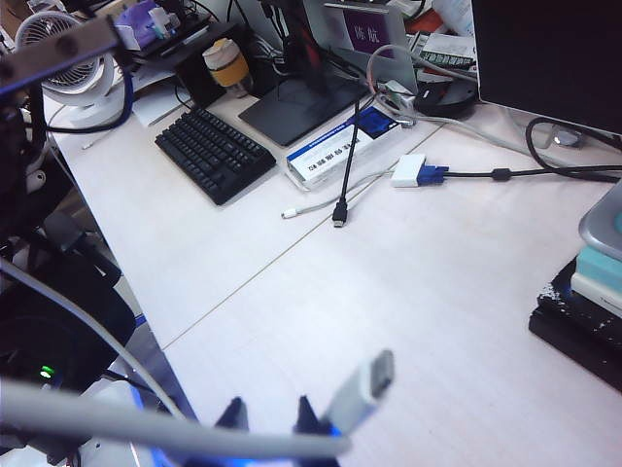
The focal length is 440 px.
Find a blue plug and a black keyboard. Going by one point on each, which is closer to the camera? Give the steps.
Blue plug: pixel (430, 174), depth: about 63.7 cm
Black keyboard: pixel (215, 150), depth: about 87.4 cm
Comparison: 63.7 < 87.4
Closer to the camera: blue plug
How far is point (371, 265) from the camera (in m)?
0.58
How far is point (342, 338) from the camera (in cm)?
51.6
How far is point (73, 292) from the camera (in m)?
1.37
